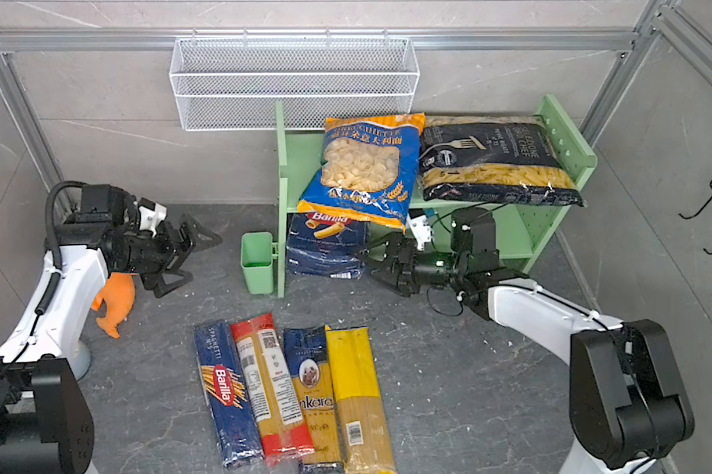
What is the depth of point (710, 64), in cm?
77.7
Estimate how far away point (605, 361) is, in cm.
49.9
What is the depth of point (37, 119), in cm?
108.1
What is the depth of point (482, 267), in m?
0.76
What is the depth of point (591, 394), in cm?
50.7
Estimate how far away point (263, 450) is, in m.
0.83
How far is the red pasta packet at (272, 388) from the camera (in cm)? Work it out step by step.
Opposite edges: (255, 318), (289, 457)
True size ≈ 26.4 cm
Size in the image = √((289 - 255)² + (457 - 318)²) = 143 px
Focal length ≈ 510 px
Distance = focal length · true size / size in the image = 510 · 26.4 / 143 = 94.2 cm
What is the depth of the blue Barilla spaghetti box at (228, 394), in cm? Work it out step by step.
Opposite edges: (212, 322), (244, 465)
True size ≈ 26.9 cm
Size in the image = √((244 - 212)² + (465 - 322)²) = 147 px
Distance = focal length · true size / size in the image = 510 · 26.9 / 147 = 93.3 cm
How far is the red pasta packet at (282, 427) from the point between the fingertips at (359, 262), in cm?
30.9
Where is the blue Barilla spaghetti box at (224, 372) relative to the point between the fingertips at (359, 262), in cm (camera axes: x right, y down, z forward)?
-23.8, 19.9, 2.7
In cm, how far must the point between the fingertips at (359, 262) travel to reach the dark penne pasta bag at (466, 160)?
24.5
